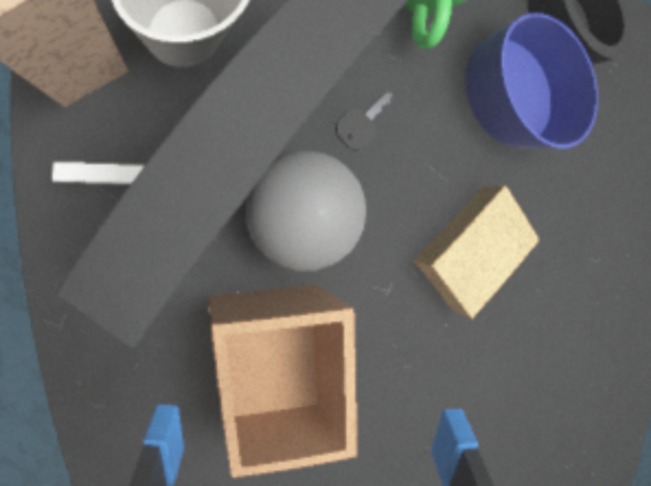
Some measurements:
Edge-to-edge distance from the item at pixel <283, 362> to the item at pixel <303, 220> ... 0.018 meters
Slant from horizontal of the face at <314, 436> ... 90 deg
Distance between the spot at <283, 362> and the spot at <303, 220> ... 0.123 meters
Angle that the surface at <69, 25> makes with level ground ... 90 deg
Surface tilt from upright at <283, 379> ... 90 deg
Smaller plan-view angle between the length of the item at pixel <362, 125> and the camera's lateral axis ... 45 deg
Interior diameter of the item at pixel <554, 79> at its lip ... 0.101 meters
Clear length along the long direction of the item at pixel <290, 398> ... 0.084 meters
